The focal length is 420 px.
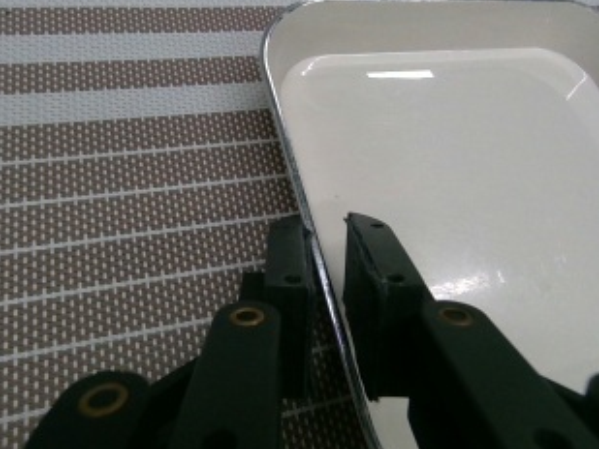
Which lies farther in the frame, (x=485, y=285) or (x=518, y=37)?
(x=518, y=37)

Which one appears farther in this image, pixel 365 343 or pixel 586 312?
pixel 586 312

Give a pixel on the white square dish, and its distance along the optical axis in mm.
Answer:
(495, 188), 140 mm

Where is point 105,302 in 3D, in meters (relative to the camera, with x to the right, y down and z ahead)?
(-0.046, 0.019, 0.098)

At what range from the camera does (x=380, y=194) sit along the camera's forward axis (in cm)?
12.8

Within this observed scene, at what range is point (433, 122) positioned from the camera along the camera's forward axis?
0.146m

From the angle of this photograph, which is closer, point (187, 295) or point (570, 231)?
point (187, 295)

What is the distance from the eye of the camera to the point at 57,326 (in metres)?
0.093

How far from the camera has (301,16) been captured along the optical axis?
5.18 inches

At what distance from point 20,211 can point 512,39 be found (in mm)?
184

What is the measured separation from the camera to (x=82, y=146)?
113 mm

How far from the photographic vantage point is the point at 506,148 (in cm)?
14.9

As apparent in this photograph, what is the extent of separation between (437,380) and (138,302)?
7.0cm

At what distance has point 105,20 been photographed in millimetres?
133

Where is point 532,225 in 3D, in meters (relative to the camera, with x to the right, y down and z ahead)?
(0.074, 0.000, 0.137)

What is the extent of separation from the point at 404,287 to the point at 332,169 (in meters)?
0.062

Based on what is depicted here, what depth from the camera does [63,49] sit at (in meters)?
0.125
